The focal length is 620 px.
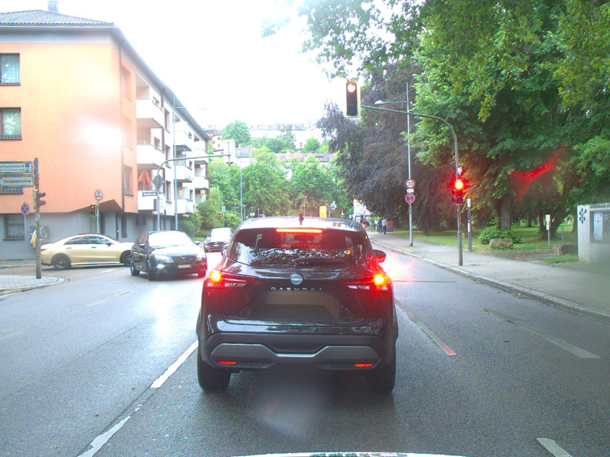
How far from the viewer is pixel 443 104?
3273cm

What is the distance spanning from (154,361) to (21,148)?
30166 mm

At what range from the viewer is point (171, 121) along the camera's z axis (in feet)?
170

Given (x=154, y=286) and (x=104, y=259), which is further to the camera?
(x=104, y=259)

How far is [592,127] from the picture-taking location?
29444 millimetres

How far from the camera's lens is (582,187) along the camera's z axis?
3107 cm

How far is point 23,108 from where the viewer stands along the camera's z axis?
33530 millimetres

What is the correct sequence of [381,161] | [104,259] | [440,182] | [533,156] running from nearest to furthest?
[104,259] → [533,156] → [440,182] → [381,161]

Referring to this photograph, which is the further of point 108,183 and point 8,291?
point 108,183

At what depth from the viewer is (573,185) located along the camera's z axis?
31660 mm

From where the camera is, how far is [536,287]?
47.2 ft

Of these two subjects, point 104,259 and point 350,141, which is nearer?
point 104,259

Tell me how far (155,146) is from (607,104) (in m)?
29.8

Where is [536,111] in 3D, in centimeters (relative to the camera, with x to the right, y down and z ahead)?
(1190, -574, 3118)

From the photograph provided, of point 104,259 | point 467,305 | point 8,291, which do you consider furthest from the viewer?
point 104,259

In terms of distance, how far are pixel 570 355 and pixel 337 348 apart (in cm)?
388

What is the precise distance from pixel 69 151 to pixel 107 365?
2906 centimetres

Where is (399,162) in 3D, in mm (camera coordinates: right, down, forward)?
(6812, -4546, 43962)

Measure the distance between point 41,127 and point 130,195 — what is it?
617cm

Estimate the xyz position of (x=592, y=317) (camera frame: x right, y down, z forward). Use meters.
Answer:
(5.08, 1.51, 10.71)

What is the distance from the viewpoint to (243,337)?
16.6ft

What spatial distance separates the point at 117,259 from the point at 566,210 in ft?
83.8

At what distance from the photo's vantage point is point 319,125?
64.0m
